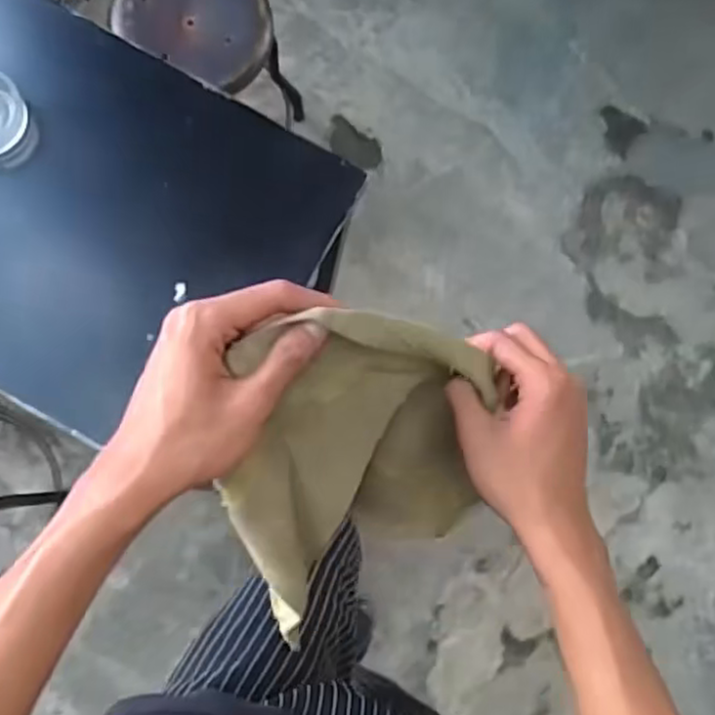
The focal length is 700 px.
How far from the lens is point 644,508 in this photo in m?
1.40

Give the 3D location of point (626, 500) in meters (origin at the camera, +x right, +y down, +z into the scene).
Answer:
(0.539, 0.286, 1.404)

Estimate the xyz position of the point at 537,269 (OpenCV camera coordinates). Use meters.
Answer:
(0.378, -0.185, 1.470)

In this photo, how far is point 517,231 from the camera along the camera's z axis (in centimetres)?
147.8

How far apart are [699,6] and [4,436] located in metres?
1.73

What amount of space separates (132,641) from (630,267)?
123.0cm

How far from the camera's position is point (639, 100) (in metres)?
1.58

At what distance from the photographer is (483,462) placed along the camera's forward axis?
415mm

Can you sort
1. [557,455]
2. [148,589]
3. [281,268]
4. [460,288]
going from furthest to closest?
[460,288], [148,589], [281,268], [557,455]

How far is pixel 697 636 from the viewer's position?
134.4cm

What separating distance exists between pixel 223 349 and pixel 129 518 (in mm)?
93

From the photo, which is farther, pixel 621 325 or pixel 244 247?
pixel 621 325

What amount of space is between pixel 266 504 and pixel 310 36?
131.7 centimetres

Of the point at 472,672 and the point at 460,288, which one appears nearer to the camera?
the point at 472,672

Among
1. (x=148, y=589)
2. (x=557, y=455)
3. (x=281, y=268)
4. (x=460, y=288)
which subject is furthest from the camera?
(x=460, y=288)

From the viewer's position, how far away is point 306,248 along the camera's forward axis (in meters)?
0.94

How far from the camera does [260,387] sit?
1.157 ft

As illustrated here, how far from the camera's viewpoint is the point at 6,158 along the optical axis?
2.747 ft

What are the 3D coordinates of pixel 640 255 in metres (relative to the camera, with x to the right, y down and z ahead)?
(0.591, -0.213, 1.466)

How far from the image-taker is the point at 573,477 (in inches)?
15.96

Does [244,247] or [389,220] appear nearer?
[244,247]

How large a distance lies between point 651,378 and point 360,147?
774mm

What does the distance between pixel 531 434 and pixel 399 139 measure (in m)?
1.16
